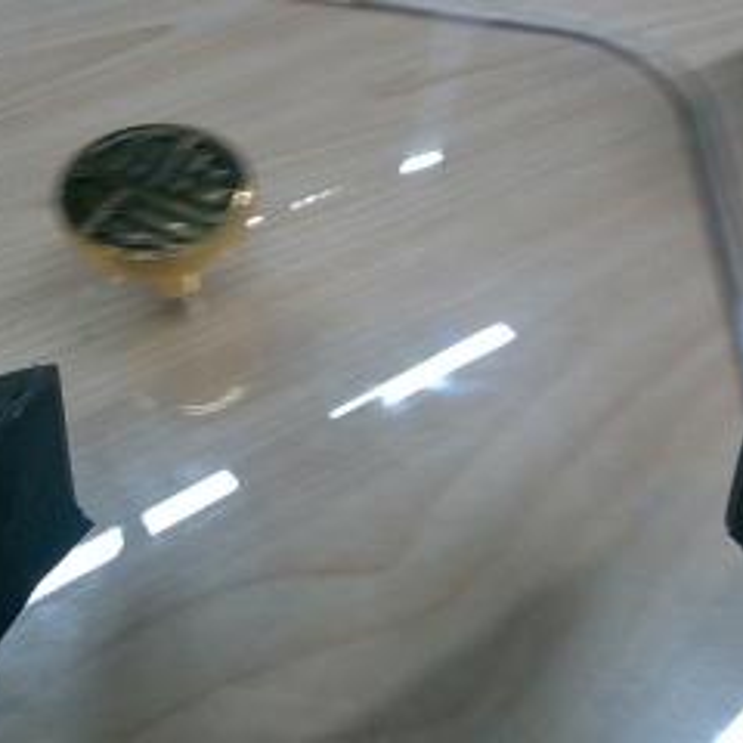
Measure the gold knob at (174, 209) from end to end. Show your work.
Physical size ≈ 3.3 cm
Edges: (68, 165), (242, 238)
Size in the image = √((242 - 68)² + (238 - 165)²) = 189 px
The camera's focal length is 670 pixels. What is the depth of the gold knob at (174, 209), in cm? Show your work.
Depth = focal length × physical size / size in the image = 670 × 3.3 / 189 = 11.7 cm
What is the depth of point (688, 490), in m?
0.128
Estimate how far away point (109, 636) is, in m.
0.108
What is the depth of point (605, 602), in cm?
11.6
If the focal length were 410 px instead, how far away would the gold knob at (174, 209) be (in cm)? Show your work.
Depth = focal length × physical size / size in the image = 410 × 3.3 / 189 = 7.2 cm
